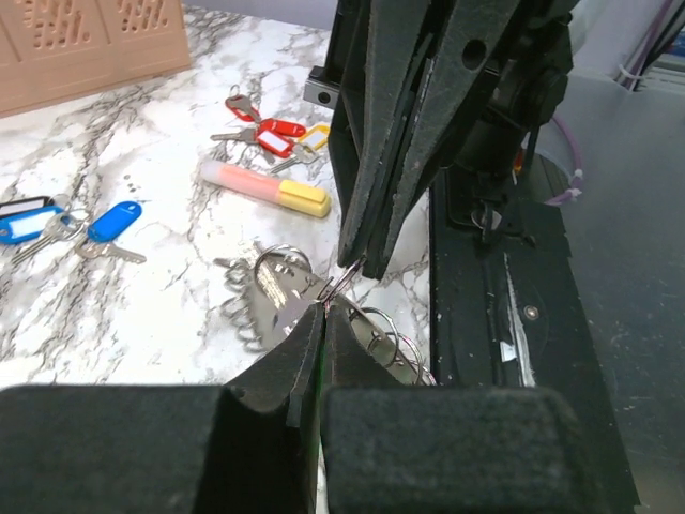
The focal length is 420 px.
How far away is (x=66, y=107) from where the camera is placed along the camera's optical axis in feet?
1.377

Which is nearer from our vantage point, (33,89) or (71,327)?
(71,327)

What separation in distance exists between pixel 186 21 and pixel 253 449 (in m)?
0.662

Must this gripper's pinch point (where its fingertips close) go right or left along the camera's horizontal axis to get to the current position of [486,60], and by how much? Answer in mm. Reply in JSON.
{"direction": "right", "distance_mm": 52}

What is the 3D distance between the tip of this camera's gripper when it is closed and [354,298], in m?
0.172

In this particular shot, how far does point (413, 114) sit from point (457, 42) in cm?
2.5

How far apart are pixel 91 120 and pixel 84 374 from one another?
0.904ft

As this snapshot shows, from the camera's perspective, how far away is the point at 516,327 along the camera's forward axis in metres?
0.321

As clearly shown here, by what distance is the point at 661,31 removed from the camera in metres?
0.559

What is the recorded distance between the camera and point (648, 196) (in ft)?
1.471

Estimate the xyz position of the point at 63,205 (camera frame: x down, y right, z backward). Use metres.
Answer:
(-0.047, -0.231, -0.340)

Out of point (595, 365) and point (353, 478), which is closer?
point (353, 478)

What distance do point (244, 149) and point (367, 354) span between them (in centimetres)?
35.9

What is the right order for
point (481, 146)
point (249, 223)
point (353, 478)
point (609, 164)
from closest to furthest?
point (353, 478)
point (249, 223)
point (481, 146)
point (609, 164)

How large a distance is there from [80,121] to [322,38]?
0.342 metres

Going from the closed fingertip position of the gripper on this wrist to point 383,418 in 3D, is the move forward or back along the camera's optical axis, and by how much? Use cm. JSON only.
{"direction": "back", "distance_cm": 11.7}

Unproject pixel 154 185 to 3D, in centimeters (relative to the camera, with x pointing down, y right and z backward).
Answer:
(-6.7, -16.8, -36.7)

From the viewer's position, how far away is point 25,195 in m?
0.342

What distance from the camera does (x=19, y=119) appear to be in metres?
0.399

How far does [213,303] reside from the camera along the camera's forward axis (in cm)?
30.1

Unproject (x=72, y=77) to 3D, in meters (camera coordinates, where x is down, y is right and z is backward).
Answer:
(-0.185, -0.274, -0.415)

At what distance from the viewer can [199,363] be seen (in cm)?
27.2

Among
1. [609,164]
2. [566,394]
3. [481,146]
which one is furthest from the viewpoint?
[609,164]

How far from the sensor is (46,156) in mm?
372

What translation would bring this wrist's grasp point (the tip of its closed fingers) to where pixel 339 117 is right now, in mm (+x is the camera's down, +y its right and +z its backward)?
(-83, 4, -36)

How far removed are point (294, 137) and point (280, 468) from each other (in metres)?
0.410

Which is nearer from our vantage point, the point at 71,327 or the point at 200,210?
the point at 71,327
